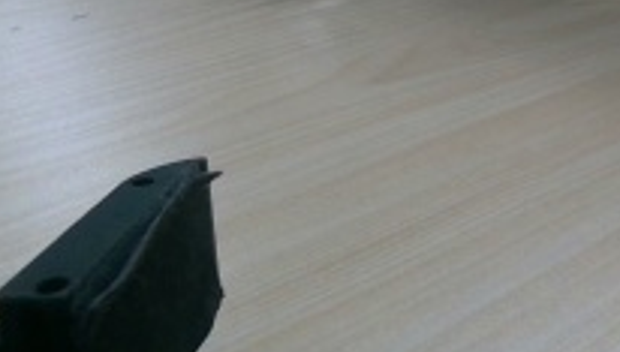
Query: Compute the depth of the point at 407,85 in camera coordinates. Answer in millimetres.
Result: 318mm
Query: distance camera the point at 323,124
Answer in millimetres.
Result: 293mm
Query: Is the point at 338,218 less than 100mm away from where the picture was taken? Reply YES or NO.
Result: NO
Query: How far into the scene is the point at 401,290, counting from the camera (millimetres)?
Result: 211mm
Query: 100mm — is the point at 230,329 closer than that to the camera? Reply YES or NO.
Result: NO
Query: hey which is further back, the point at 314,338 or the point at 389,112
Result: the point at 389,112
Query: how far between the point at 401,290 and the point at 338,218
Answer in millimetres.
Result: 42mm
